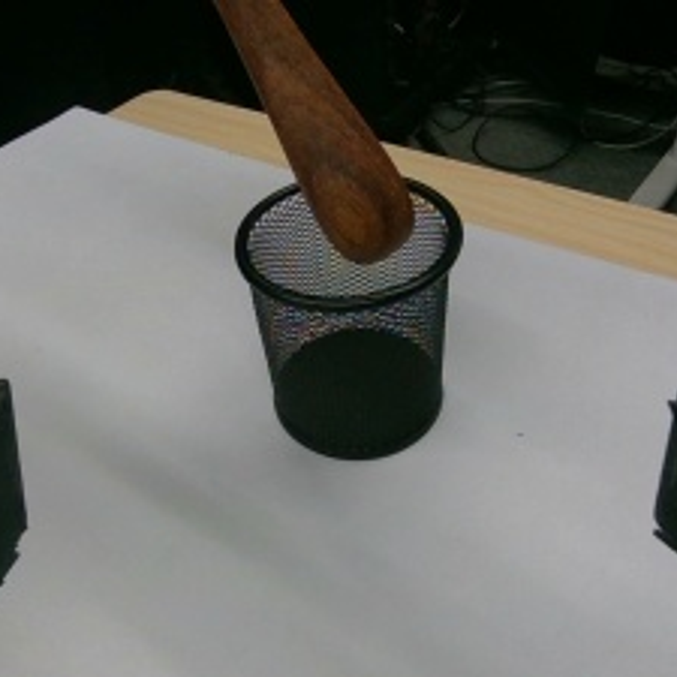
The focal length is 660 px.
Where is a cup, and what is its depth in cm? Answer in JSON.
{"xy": [347, 314], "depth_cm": 23.5}
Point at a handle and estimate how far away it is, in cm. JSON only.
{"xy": [344, 170], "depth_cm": 19.7}
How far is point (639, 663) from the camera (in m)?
0.225
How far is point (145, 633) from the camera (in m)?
0.255
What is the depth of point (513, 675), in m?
0.227
